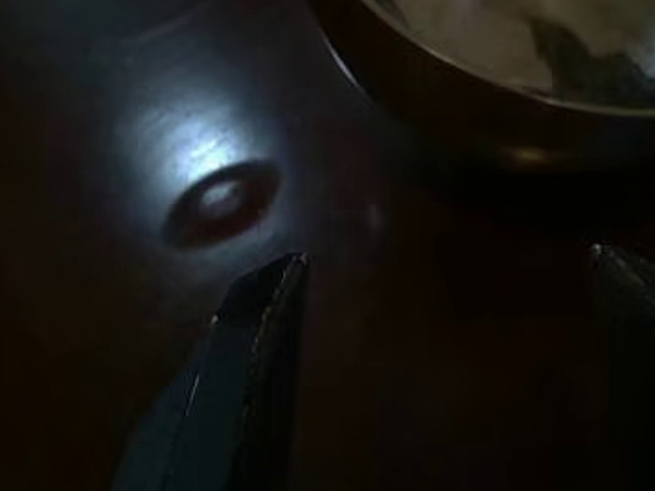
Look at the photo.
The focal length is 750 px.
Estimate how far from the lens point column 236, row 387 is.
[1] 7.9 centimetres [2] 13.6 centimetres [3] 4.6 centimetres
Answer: [1] 7.9 centimetres
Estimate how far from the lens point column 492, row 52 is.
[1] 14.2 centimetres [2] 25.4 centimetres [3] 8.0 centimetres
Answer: [2] 25.4 centimetres
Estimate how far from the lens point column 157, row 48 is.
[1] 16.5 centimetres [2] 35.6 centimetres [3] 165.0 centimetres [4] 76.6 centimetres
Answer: [2] 35.6 centimetres
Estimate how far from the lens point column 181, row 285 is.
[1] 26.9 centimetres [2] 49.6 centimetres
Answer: [1] 26.9 centimetres
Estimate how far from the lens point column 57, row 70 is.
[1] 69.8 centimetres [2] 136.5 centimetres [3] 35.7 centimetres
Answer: [3] 35.7 centimetres
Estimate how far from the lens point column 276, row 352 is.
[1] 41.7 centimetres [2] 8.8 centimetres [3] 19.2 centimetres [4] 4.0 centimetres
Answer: [2] 8.8 centimetres
